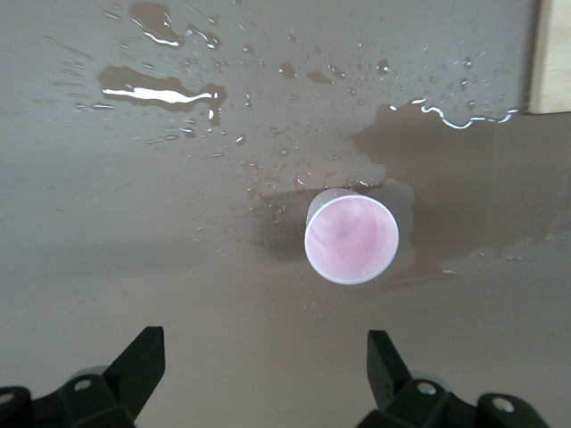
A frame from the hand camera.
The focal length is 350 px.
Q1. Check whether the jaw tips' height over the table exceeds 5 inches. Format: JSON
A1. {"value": true}

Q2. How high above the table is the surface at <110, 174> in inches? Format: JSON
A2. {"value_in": 0.0}

